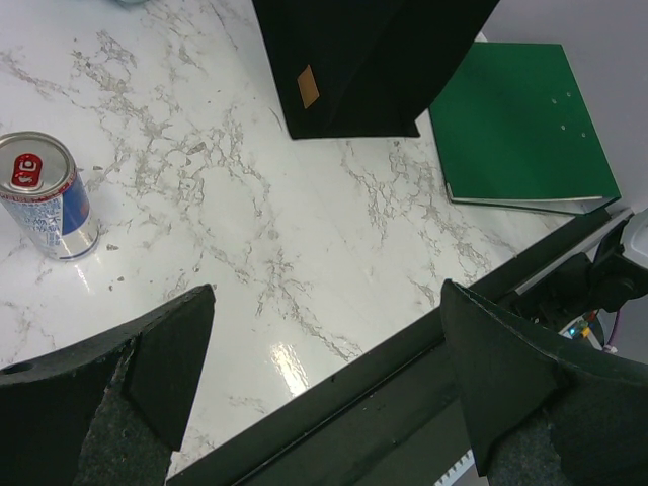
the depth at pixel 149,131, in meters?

0.448

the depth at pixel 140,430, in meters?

0.092

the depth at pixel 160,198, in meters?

0.425

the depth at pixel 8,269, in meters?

0.351

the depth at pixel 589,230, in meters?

0.687

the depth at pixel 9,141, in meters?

0.264

